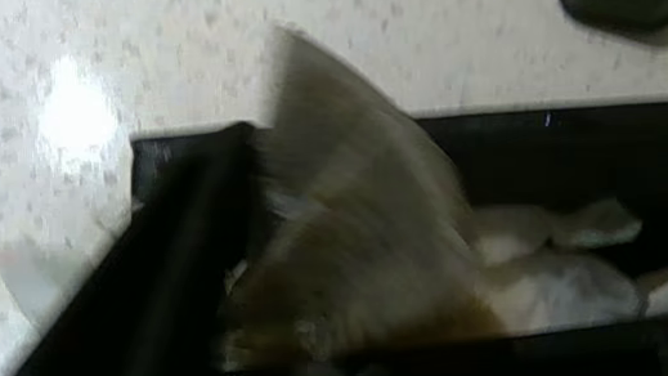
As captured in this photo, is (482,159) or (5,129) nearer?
(482,159)

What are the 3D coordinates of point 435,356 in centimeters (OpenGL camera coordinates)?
(1.5, -2.6, -12.5)

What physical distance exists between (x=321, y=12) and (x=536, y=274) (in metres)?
0.143

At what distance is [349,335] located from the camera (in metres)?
0.120

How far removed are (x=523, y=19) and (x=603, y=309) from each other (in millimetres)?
146

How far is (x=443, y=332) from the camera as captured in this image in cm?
12.6

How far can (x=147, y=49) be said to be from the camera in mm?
250

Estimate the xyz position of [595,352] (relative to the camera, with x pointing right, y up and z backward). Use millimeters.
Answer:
(40, -26, -125)

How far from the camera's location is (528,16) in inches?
10.24

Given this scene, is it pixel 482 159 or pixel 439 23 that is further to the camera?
pixel 439 23

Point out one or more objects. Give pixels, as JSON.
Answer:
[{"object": "pyramid tea bag", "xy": [348, 242]}]

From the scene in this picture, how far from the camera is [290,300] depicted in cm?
11.7

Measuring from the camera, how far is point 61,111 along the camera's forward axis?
23.9cm

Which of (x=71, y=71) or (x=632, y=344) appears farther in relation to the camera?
(x=71, y=71)

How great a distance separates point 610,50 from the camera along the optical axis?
0.254m

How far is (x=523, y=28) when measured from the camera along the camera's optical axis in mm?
257

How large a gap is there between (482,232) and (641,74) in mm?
135
